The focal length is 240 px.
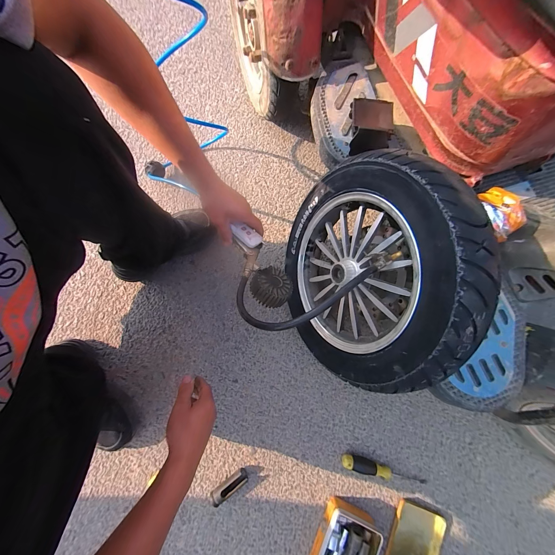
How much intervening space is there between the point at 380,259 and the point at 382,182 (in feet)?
0.349

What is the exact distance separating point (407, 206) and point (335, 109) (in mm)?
295

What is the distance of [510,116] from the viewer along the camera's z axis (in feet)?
0.982

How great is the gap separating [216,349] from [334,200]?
0.423 m

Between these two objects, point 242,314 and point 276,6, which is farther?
point 276,6

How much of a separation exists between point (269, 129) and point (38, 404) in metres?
0.804

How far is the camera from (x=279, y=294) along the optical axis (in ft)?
1.327

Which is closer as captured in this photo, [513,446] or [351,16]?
[351,16]

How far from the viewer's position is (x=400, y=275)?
0.393 m

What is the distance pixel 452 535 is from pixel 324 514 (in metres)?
0.276

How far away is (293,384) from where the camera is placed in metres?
0.558

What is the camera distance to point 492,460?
0.537 meters

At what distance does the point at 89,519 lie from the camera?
0.492m

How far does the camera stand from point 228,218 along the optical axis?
42.2 centimetres

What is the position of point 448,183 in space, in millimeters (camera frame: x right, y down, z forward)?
(194, -107, 269)

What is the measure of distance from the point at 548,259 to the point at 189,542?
83.8 cm

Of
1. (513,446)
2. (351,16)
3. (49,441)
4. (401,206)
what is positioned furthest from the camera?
(513,446)

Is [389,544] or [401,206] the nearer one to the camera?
[401,206]

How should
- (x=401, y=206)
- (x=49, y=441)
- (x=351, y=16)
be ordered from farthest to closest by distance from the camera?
(x=351, y=16) > (x=49, y=441) > (x=401, y=206)

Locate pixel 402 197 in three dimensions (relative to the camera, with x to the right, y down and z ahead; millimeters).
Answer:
(162, -104, 307)

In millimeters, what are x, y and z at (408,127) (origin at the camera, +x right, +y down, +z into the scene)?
(258, -296, 467)

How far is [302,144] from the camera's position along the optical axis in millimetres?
683

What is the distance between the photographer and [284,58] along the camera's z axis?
1.427 ft
